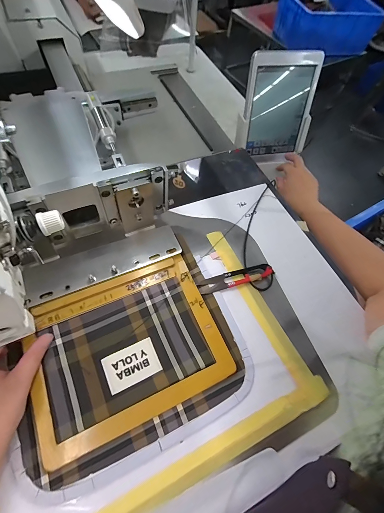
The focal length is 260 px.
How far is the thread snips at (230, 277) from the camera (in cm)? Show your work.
Opposite edges: (199, 291), (274, 274)
True size ≈ 10.7 cm
Size in pixels = √((274 - 199)² + (291 - 274)²) = 77 px
Depth = focal length × true size / size in pixels = 260 × 10.7 / 77 = 36.1 cm
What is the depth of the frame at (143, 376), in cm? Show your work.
Opposite edges: (31, 403), (211, 313)
True size ≈ 24.0 cm
Size in pixels = √((211 - 31)² + (403 - 313)²) = 201 px
Depth = focal length × true size / size in pixels = 260 × 24.0 / 201 = 31.0 cm
